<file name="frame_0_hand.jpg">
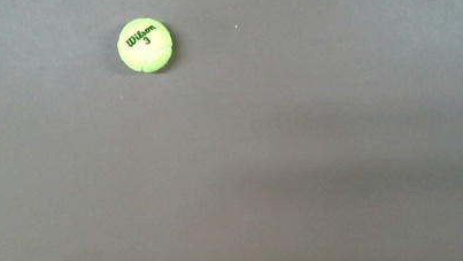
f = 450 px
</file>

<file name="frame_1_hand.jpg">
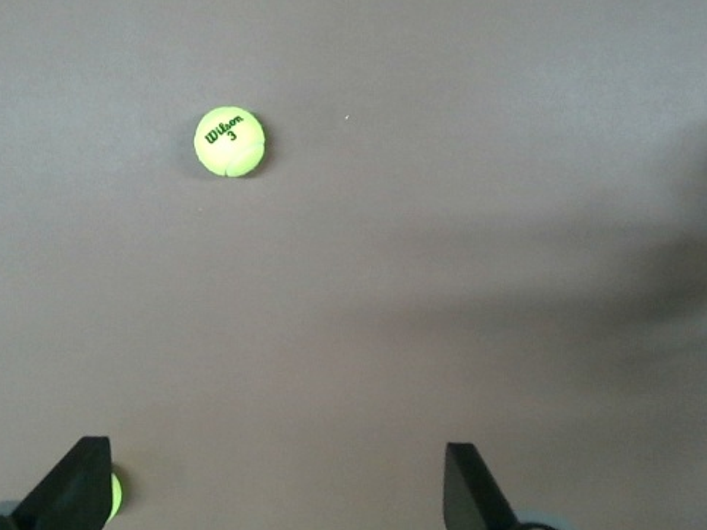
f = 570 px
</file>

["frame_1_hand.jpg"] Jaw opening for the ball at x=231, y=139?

69 millimeters.

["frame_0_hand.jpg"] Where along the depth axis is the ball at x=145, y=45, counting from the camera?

544 millimeters.

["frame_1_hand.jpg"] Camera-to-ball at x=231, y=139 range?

536 millimeters.

